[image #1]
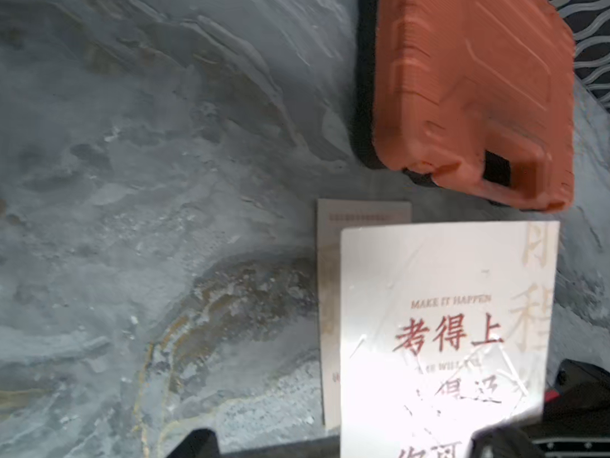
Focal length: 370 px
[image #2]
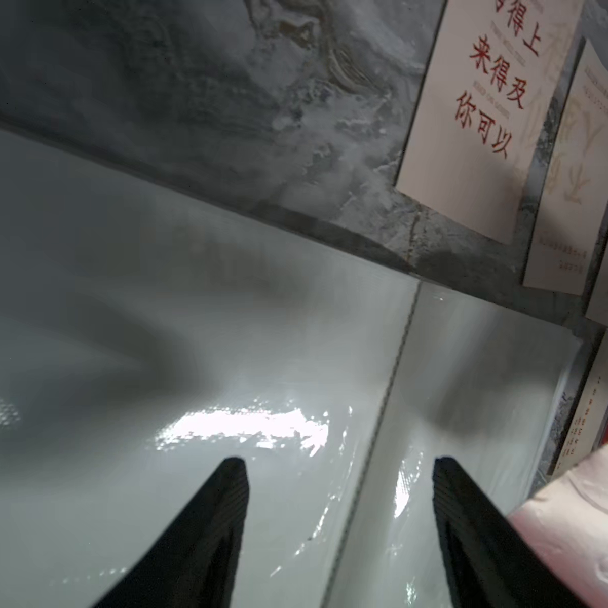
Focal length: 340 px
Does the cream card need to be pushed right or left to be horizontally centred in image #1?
Left.
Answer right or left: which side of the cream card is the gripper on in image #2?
Left.
